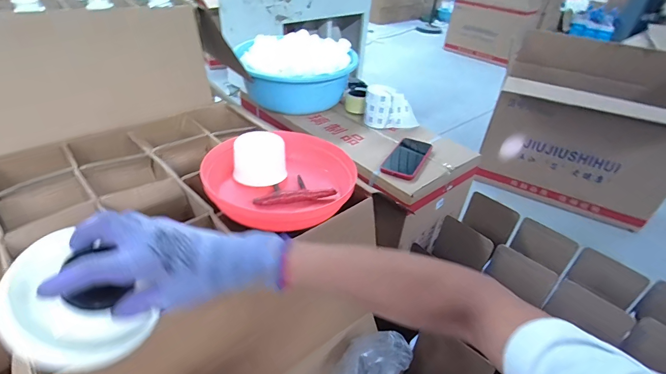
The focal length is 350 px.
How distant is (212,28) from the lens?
2.715ft

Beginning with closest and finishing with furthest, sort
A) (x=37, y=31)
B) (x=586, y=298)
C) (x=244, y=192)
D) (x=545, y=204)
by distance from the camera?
(x=244, y=192) → (x=37, y=31) → (x=586, y=298) → (x=545, y=204)

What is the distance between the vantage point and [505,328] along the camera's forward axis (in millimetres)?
300

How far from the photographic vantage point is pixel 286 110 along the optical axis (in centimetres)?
104.4

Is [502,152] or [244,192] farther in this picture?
[502,152]

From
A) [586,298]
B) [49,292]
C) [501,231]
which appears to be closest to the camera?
[49,292]

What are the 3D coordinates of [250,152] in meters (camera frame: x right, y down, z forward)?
(-0.131, -0.055, 0.564)

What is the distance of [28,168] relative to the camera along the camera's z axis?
0.611m

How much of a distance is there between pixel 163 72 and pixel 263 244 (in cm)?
58.5

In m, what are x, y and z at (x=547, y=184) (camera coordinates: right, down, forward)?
(1.069, -0.011, 1.763)

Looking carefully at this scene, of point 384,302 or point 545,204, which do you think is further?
point 545,204

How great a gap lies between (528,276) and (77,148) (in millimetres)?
980

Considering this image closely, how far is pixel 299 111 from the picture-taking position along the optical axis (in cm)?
103.6

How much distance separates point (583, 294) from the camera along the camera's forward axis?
2.409 feet

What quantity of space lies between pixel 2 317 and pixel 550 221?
202.0 centimetres

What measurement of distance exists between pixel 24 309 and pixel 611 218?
6.502ft

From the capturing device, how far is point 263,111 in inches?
43.03

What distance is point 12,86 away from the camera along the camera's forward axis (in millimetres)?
608

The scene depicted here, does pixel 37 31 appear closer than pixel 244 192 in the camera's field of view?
No

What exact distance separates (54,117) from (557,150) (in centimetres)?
171.7

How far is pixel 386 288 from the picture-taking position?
1.095 ft

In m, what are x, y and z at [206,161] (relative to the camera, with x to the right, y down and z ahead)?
(-0.191, -0.038, 0.532)

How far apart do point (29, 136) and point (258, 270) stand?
0.581 meters
